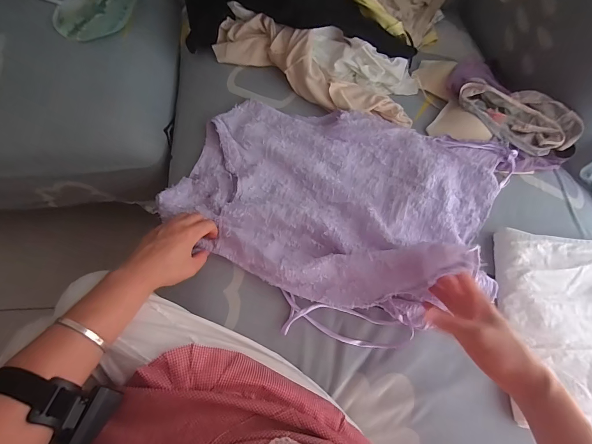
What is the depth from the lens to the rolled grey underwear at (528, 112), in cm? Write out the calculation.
Opposite edges: (462, 85), (574, 144)
Actual size parallel to the image plane ≈ 25.6 cm
Size in the image = √((574 − 462)² + (144 − 85)²) = 127 px
Focal length ≈ 310 px
Depth = focal length × actual size / size in the image = 310 × 25.6 / 127 = 62.5 cm
